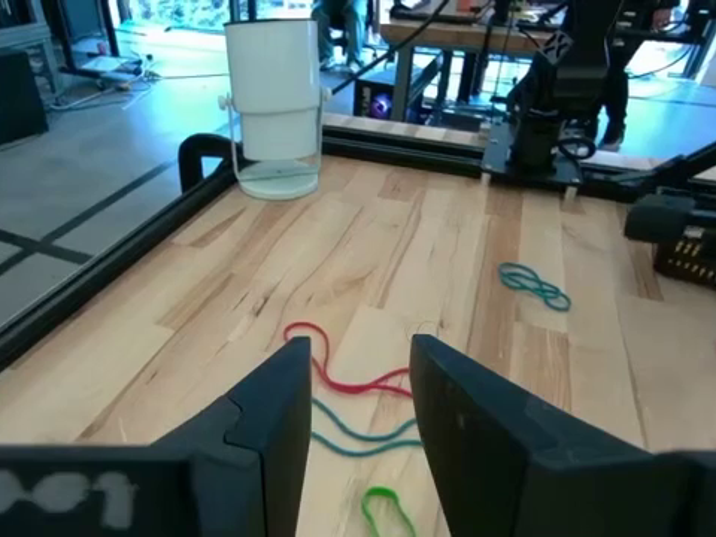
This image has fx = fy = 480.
(1) what depth is point [537, 376] at
(A) 379 mm (B) 681 mm
Solution: (A)
(2) Let me know the depth of point [263, 397].
(A) 47 mm (B) 73 mm
Solution: (B)
(3) What is the direct line distance between point [203, 391] and point [288, 239]?
(A) 220 mm (B) 309 mm
Solution: (A)
(4) Which is the closer of the two, point [300, 443] or point [318, 97]?
(A) point [318, 97] (B) point [300, 443]
Solution: (B)
(5) 200 mm — is point [203, 391] closer than that to the camera?
(A) Yes (B) No
Solution: (B)
(6) How far is point [178, 358] from where the picture was taken?
(A) 798 mm (B) 365 mm
Solution: (B)
(7) Point [288, 239] is how far from the camera?
(A) 739 mm (B) 521 mm (C) 368 mm
Solution: (B)
(8) Compute the norm of the vector from point [537, 376] to point [178, 358].
(A) 277 mm (B) 396 mm
Solution: (A)
